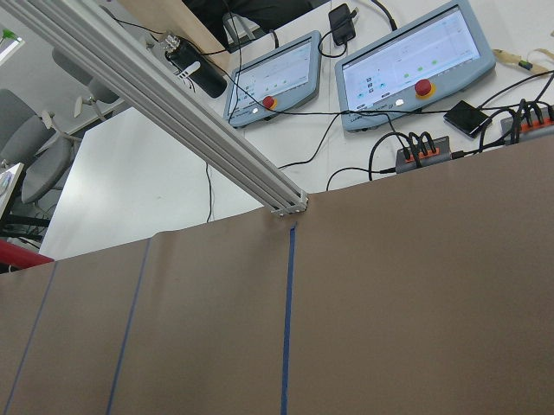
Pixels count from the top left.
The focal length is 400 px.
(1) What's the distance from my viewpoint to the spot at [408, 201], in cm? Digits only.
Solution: 59.0
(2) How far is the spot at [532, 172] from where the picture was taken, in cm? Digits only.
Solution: 50.7
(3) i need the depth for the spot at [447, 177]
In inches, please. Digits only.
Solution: 22.5
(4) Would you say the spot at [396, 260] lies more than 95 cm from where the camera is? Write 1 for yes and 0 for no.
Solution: 0
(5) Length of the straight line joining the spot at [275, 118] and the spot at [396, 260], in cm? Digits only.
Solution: 57.9
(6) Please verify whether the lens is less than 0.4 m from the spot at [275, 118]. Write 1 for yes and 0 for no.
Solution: 0
